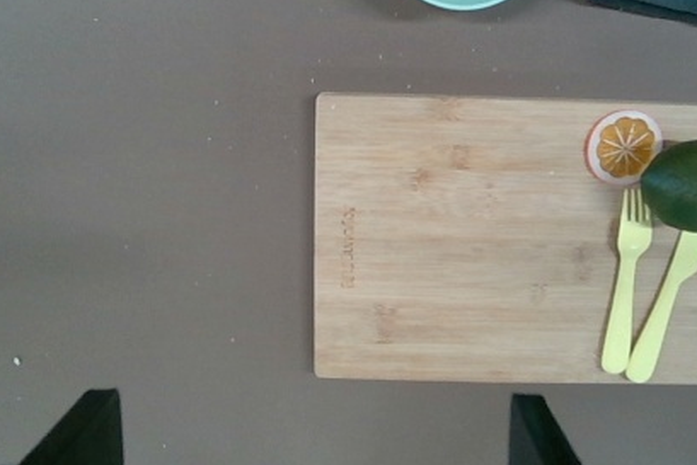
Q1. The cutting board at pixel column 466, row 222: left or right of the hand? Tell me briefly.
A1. Confirmed: right.

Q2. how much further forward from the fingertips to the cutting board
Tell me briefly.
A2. I'd say 0.353m.

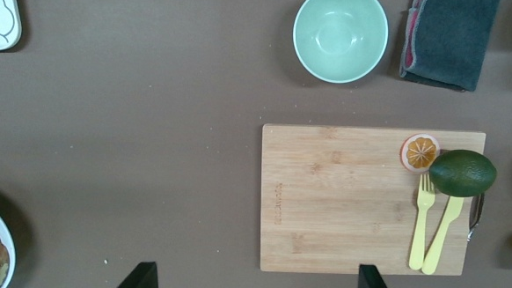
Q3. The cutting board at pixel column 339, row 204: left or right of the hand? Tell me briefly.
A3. Confirmed: right.

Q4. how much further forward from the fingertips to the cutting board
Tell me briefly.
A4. I'd say 0.354m.

